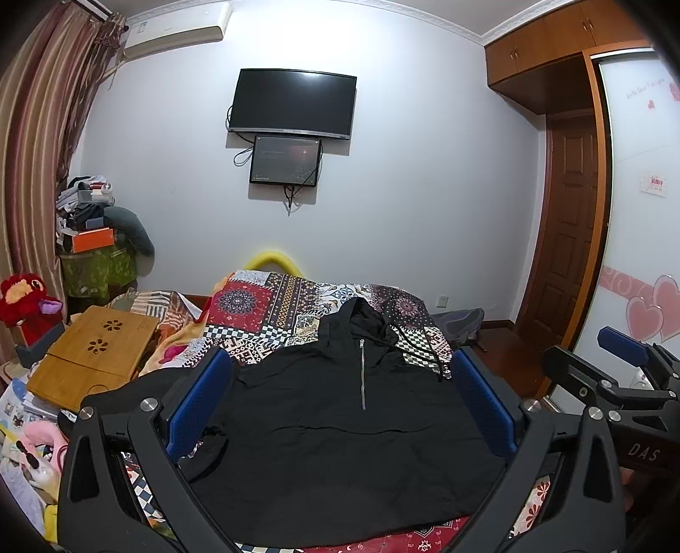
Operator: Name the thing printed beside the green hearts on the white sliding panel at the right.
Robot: The hearts are pink, not green, with a pink band beside them.
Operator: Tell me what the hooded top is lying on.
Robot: The hooded top is lying on the bed with the patchwork-patterned cover.
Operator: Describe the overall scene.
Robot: A bedroom is seen from behind dark gripper parts with blue pads, with a black hooded top spread out on a bed with a patterned cover. Two screens and an air conditioner are mounted on the pale wall, with a striped curtain on the left and a wooden door on the right. Assorted items are piled along the left side of the bed.
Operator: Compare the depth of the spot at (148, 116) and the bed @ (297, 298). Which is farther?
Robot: spot at (148, 116)
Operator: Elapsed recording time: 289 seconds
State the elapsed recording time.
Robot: 289 seconds
